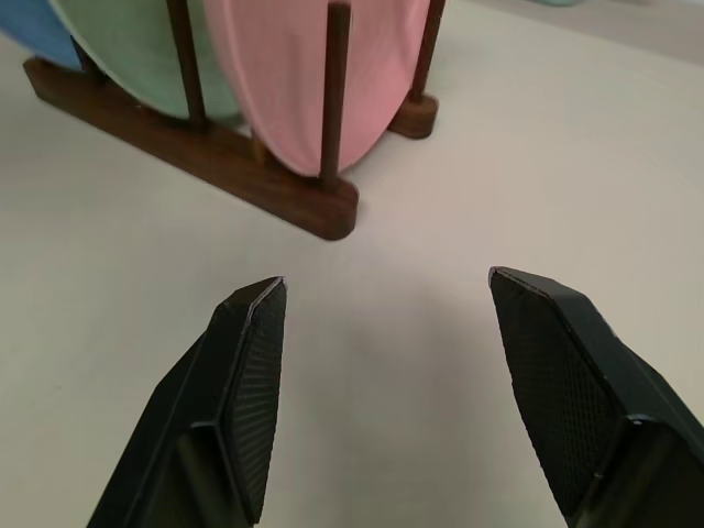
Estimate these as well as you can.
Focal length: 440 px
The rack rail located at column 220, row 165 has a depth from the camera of 0.208 meters.
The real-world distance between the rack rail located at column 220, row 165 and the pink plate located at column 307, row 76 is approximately 0.063 meters.
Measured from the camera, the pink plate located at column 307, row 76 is 0.175 meters away.
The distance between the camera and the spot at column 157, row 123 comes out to 0.222 meters.
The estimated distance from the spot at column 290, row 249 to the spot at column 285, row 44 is 0.085 meters.
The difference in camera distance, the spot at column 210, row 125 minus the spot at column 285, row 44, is 0.063 meters.
